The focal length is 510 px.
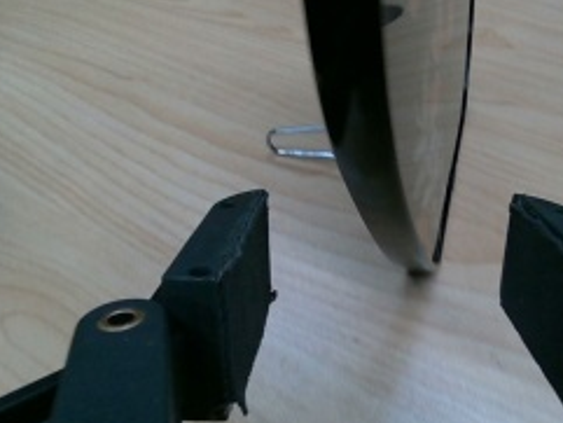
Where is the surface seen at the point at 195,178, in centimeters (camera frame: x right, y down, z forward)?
(-3.7, -1.4, 23.2)

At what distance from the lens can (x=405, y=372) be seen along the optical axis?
160mm

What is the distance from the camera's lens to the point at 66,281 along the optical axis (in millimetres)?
196

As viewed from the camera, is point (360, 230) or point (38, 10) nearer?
point (360, 230)

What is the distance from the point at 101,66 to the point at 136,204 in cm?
11.9

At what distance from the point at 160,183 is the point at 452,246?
0.128 meters

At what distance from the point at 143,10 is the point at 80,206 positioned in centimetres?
18.3

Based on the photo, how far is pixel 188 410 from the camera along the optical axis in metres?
0.080

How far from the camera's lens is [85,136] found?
25.7 centimetres

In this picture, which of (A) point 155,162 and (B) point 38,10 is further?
(B) point 38,10

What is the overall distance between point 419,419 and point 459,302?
0.046 metres

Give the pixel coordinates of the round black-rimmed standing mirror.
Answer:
(400, 111)

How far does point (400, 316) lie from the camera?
0.573ft

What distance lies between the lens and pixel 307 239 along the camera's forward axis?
0.203m

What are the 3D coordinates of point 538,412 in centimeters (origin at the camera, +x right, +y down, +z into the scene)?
(7.9, 6.2, 14.7)

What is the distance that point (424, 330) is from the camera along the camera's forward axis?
0.558 ft

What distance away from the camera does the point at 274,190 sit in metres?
0.223

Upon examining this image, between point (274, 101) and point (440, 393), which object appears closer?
point (440, 393)
